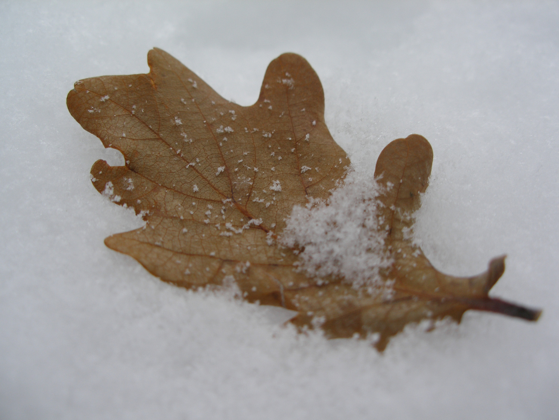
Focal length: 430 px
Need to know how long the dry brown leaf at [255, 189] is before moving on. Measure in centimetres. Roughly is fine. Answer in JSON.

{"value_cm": 8}

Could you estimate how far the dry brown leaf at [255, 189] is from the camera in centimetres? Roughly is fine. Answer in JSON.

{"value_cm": 7}

